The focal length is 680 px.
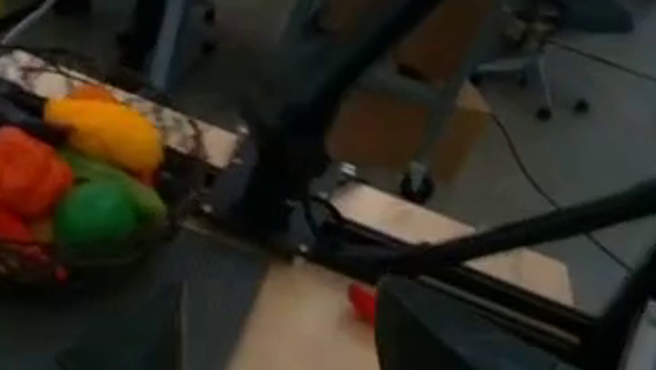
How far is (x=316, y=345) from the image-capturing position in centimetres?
62.3

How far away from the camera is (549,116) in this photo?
349.3 centimetres

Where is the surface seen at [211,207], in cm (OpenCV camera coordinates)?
(-12.2, 2.3, 69.6)

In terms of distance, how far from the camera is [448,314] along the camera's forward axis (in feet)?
0.304

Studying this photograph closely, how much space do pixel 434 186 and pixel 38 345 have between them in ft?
7.101

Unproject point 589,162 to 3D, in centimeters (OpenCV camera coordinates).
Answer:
(113.8, -9.6, 320.3)

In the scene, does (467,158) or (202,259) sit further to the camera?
(467,158)

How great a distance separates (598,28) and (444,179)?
158.7cm

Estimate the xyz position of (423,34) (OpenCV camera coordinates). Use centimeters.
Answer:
(30.5, -49.6, 232.5)

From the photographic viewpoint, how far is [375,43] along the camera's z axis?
2.120 feet

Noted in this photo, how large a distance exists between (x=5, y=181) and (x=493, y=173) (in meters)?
2.528

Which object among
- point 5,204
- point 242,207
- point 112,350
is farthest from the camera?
point 242,207

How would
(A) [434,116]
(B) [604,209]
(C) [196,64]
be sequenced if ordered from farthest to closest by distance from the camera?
(C) [196,64] → (A) [434,116] → (B) [604,209]

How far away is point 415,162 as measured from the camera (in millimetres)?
2507

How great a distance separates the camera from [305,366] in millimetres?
600

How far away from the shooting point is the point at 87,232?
50.0 centimetres

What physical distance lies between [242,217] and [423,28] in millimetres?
1760

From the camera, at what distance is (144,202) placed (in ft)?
1.730

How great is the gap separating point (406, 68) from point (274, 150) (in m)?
1.799

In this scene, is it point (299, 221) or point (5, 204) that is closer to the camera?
point (5, 204)

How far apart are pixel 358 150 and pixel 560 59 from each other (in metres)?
2.163

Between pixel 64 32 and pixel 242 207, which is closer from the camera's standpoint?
pixel 242 207

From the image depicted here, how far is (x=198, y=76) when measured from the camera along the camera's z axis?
2608 millimetres
